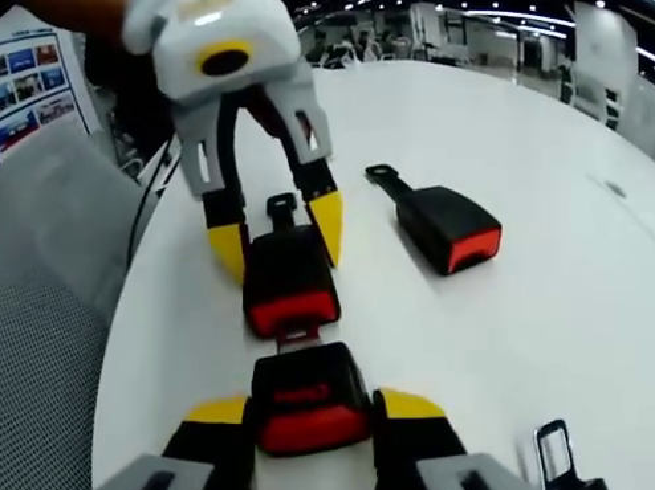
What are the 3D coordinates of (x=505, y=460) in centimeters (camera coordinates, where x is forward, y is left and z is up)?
(8.1, -8.7, -9.6)

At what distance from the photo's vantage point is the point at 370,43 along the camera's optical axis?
14.515 feet

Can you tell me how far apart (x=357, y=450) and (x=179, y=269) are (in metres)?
0.19

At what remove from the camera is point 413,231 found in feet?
0.63

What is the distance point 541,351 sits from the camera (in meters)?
0.12

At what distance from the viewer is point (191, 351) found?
14.9 cm

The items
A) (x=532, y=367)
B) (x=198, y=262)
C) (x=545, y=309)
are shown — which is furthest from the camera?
(x=198, y=262)

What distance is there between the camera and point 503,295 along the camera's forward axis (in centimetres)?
15.1

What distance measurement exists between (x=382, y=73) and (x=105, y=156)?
97.4cm

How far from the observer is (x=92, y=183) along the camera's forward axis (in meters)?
0.24

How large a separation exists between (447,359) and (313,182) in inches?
4.99

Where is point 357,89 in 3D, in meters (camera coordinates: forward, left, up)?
(0.666, -0.086, 0.418)

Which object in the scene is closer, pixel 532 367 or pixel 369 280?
pixel 532 367

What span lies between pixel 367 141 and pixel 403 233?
0.20m

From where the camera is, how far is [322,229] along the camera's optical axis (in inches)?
6.90

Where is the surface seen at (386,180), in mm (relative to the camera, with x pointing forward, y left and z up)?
(256, -56, 61)

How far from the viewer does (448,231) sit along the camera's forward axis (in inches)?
6.25

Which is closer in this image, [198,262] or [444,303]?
[444,303]

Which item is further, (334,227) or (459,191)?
(459,191)

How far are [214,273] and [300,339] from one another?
3.81 inches

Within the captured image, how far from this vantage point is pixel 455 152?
0.31m

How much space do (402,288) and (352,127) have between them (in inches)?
12.51

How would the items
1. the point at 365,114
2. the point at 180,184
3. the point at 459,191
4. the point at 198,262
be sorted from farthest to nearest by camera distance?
the point at 365,114
the point at 180,184
the point at 459,191
the point at 198,262
